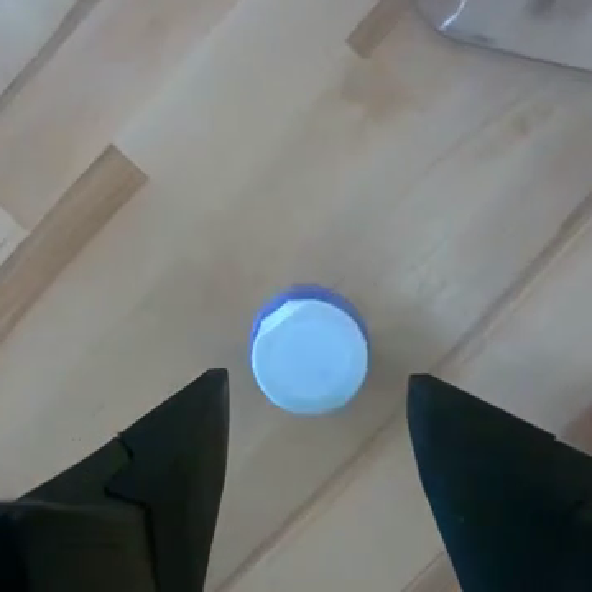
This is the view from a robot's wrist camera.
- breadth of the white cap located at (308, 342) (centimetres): 2.7
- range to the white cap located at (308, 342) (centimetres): 12.4
